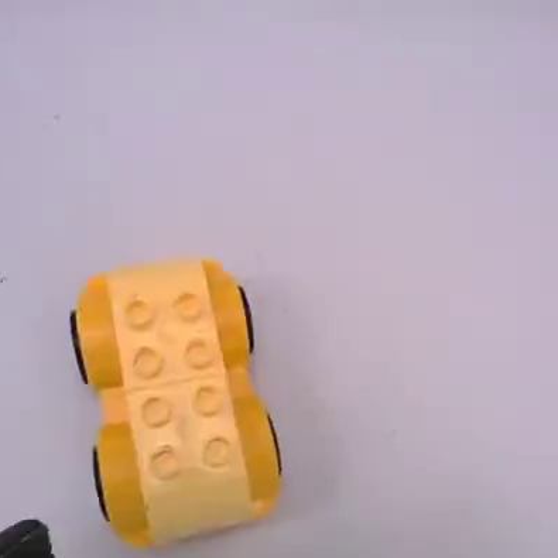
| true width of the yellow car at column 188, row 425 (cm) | 5 |
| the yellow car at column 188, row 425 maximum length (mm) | 89 |
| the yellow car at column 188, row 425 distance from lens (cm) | 17 |
